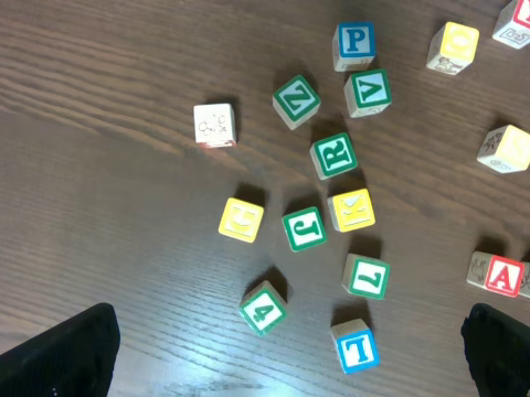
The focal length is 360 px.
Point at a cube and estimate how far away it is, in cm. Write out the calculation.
Pixel: (353, 338)
Opposite edges: (337, 351), (374, 340)
Apparent span = √((374 - 337)² + (351 - 340)²) = 39 px
Real span ≈ 3.1 cm
Depth = focal length · real span / apparent span = 360 · 3.1 / 39 = 28.6 cm
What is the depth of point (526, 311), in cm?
32.5
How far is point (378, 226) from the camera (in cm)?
32.3
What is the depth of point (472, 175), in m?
0.327
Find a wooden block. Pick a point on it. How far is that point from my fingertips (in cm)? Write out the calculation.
Where the fingertips would meet: at (284, 325), depth ≈ 9.5 cm
Wooden block: at (262, 307), depth ≈ 28.7 cm
Forward = object depth - fingertip depth = 28.7 - 9.5 = 19.2 cm
Right of the fingertips ≈ -2.0 cm
Down from the fingertips ≈ 5.3 cm
Total distance = √(forward² + right² + down²) = √(19.2² + (-2.0)² + 5.3²) = 20.0 cm
